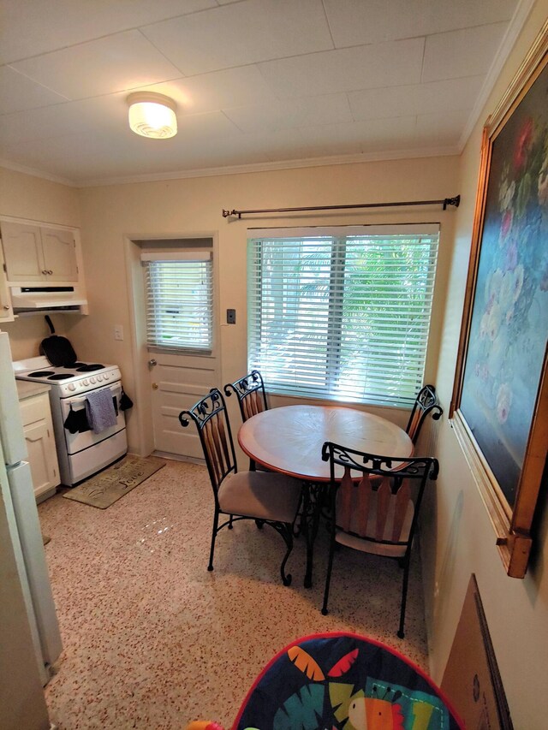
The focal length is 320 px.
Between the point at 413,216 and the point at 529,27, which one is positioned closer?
the point at 529,27

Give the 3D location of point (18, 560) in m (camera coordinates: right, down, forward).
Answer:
(-1.00, 0.76, 1.27)

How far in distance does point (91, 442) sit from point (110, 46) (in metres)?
2.68

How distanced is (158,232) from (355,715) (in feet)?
10.2

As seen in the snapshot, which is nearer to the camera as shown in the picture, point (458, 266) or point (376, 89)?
point (376, 89)

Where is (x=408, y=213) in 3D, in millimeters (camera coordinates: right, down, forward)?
(918, -1031, 2209)

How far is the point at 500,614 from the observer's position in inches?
31.0

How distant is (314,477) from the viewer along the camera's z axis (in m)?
1.63

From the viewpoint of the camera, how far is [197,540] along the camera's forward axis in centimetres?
223

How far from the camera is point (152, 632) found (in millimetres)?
1616

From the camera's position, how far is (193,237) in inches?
109

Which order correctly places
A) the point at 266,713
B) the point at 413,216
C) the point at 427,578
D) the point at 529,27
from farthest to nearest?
the point at 413,216, the point at 427,578, the point at 529,27, the point at 266,713

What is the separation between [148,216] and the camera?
2.86 meters

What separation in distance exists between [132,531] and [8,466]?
4.31 ft

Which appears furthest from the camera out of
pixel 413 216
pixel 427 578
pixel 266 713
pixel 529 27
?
pixel 413 216

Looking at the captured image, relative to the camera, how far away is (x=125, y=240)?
2.95m

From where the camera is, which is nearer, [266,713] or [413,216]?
[266,713]

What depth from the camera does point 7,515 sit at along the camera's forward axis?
1157 millimetres

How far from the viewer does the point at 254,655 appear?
4.99ft

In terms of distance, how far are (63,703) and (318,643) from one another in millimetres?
1296

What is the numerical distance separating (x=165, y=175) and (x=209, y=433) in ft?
7.20

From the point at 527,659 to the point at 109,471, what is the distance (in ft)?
10.4

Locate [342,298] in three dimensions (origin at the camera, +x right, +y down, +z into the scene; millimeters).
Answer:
(527, -511, 2482)
